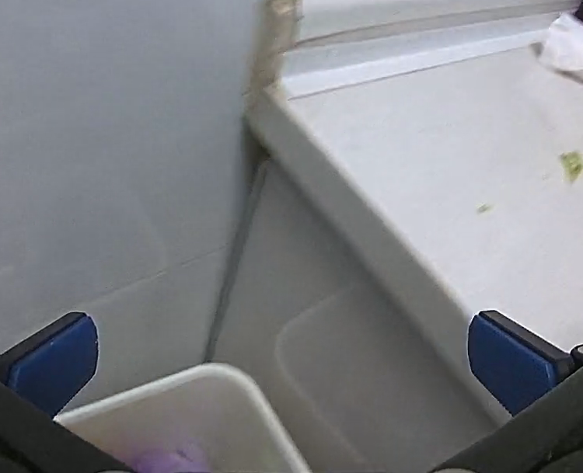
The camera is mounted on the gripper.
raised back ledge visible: YES
